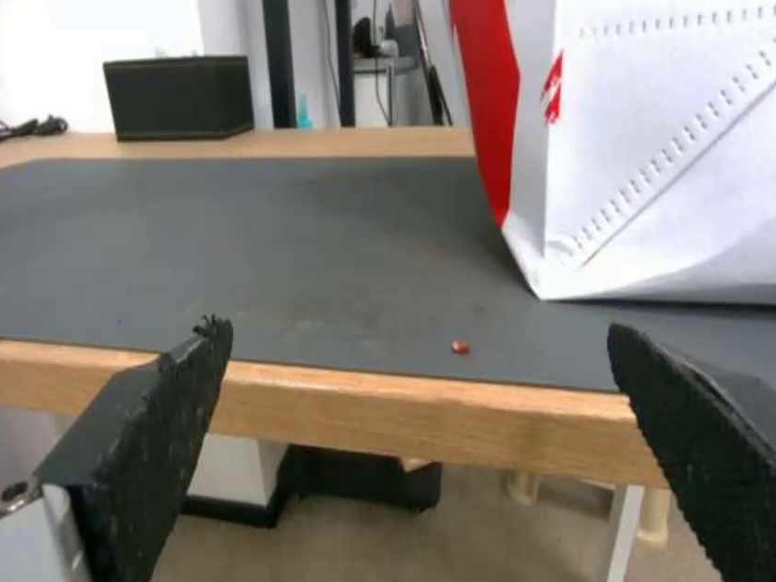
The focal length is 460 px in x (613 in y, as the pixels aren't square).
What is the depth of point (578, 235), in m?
0.248
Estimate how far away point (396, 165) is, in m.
0.526
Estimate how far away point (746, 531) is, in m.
0.080
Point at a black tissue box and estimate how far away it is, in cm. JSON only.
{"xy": [164, 99], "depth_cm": 74.4}
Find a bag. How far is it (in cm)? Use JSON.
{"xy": [651, 133], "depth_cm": 22.3}
